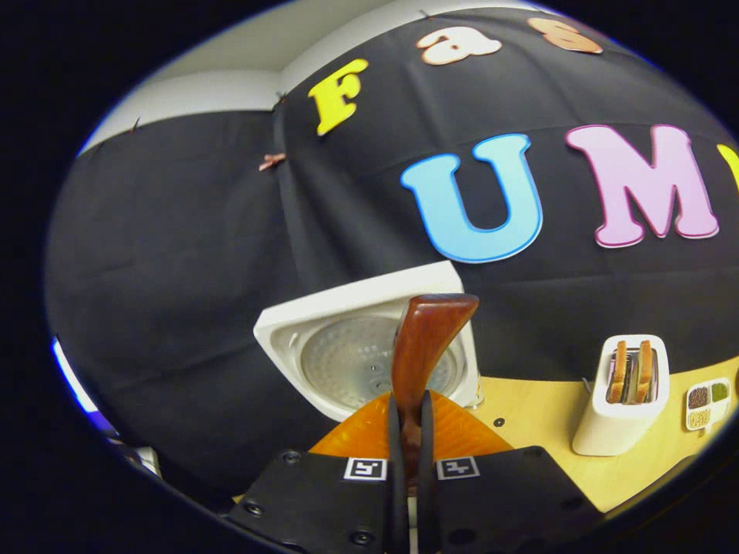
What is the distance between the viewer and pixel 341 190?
2.058 feet

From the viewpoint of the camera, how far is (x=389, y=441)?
79 millimetres

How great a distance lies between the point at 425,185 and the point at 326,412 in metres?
0.56

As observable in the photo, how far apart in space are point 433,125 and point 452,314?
1.928 ft

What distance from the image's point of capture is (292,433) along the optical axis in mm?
804

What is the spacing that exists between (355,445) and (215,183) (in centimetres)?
114.4

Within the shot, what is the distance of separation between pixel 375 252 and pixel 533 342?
0.48 meters

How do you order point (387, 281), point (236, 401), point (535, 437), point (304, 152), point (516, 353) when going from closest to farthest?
point (387, 281) → point (535, 437) → point (516, 353) → point (304, 152) → point (236, 401)

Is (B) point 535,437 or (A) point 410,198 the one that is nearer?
(B) point 535,437

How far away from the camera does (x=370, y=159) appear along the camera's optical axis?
0.57 meters

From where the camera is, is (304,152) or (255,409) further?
(255,409)

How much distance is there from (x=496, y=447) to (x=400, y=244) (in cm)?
55.8

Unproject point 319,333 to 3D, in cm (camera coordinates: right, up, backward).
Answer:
(-5.7, -7.0, -26.3)

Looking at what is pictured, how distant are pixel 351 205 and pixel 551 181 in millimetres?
489

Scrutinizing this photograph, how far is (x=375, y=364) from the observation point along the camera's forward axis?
28.2 centimetres

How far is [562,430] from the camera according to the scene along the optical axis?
0.26m

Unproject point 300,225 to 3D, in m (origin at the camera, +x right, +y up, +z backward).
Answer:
(-0.211, 0.174, -0.708)

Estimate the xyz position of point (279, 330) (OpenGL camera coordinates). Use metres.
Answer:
(-0.105, -0.067, -0.260)

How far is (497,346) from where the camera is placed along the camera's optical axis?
0.53m

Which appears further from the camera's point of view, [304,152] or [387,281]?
[304,152]

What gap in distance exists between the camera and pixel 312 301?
25.8cm

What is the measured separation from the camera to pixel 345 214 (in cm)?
63.7

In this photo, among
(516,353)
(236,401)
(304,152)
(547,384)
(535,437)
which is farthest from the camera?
(236,401)
